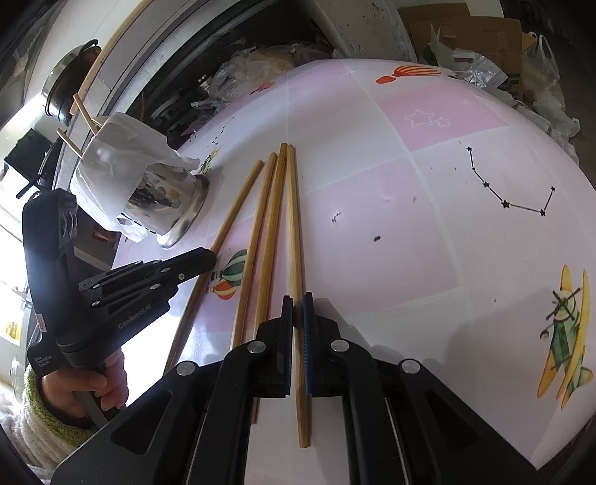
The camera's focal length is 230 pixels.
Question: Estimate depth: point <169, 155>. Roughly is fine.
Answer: Approx. 221 millimetres

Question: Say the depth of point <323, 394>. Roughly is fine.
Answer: Approx. 66 millimetres

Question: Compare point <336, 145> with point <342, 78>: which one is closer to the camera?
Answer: Point <336, 145>

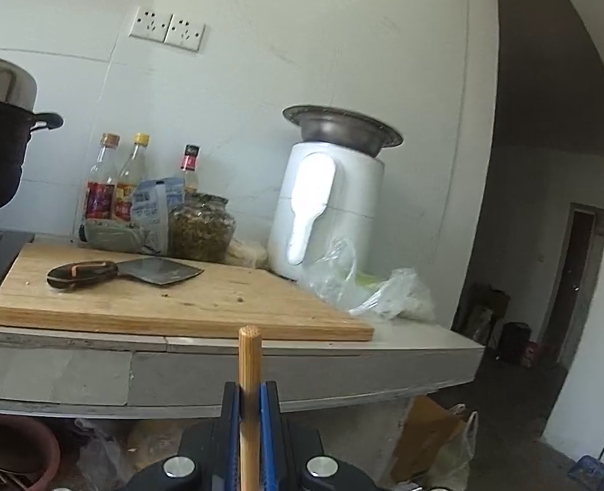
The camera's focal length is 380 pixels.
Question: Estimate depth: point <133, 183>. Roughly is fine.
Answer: Approx. 729 millimetres

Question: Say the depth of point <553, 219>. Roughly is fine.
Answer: Approx. 4018 millimetres

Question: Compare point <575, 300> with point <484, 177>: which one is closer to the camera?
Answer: Point <484, 177>

